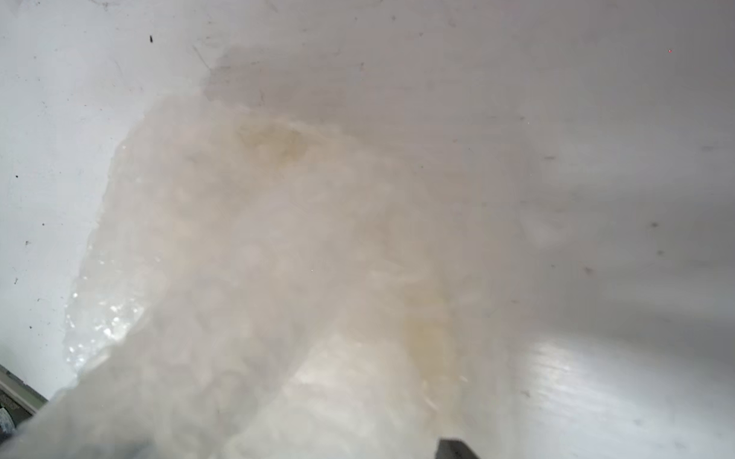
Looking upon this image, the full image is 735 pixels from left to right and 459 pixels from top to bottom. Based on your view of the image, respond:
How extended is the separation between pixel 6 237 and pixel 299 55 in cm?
32.9

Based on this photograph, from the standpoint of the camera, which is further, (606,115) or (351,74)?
(351,74)

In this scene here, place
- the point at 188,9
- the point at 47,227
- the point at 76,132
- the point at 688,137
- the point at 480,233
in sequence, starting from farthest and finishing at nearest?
the point at 47,227, the point at 76,132, the point at 188,9, the point at 480,233, the point at 688,137

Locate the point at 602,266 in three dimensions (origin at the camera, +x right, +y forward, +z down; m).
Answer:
(0.061, 0.124, 0.010)

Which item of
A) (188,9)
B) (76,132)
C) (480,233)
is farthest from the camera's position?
(76,132)

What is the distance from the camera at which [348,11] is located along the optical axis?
0.450 ft

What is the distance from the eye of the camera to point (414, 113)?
135 mm

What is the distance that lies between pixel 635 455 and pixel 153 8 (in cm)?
23.6

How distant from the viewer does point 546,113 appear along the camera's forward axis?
0.122 meters

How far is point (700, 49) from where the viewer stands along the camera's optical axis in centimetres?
10.8

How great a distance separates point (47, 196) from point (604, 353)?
31.8cm

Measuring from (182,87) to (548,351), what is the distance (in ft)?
0.565

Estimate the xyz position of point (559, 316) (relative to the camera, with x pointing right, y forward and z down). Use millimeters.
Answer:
(54, 132, 24)

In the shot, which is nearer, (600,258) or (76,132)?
(600,258)

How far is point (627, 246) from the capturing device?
0.121m

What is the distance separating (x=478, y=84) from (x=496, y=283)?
56mm

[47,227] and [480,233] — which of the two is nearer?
[480,233]

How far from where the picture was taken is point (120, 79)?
7.57 inches

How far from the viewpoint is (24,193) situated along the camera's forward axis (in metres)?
0.266

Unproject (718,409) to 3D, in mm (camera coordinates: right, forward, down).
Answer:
(86, 121, 43)

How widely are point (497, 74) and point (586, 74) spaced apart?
0.068ft

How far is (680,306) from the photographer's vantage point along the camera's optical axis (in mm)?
120

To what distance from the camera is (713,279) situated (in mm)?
116
